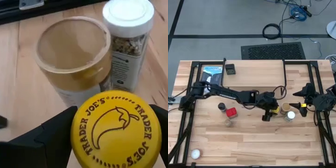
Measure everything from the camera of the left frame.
Would the tan-lidded jar seen at (74, 56) go between two walls 3.8 inches apart?
Yes.

Find which of the white-lidded jar seen at (128, 28) and the yellow-lidded jar seen at (116, 129) lies farther from the camera.
My answer is the white-lidded jar.

